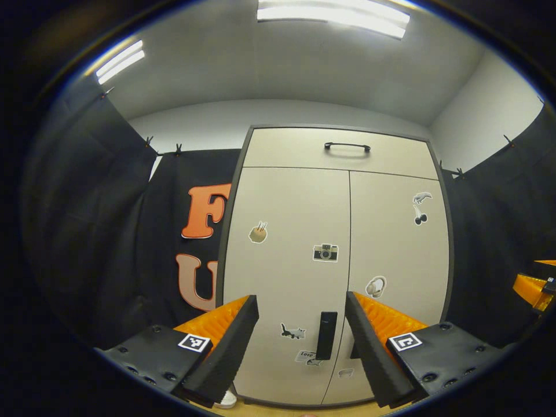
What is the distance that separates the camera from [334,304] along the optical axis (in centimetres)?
30.3

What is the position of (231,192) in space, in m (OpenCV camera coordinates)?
(-0.110, -0.043, 0.429)

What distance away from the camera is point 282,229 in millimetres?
378

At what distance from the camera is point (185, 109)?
6.046ft

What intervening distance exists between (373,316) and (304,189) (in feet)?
1.115

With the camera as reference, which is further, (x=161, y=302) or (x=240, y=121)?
(x=240, y=121)

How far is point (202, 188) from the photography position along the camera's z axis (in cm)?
94.2

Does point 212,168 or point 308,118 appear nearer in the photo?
point 212,168

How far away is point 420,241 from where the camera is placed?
0.300 meters

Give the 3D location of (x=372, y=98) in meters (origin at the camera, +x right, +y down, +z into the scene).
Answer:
(1.008, -1.416, 1.525)

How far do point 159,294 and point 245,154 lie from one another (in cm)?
90.1

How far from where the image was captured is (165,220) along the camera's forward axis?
2.896 feet

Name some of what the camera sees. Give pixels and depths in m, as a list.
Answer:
- shoe cabinet (335, 260): 0.334 m
- drawer panel (341, 151): 0.429 m

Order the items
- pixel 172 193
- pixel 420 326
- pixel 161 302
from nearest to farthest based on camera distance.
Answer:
1. pixel 420 326
2. pixel 161 302
3. pixel 172 193

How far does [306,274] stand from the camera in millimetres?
336

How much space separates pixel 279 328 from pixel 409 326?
321 mm

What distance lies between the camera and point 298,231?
371mm

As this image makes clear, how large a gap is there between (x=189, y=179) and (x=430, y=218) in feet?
3.615
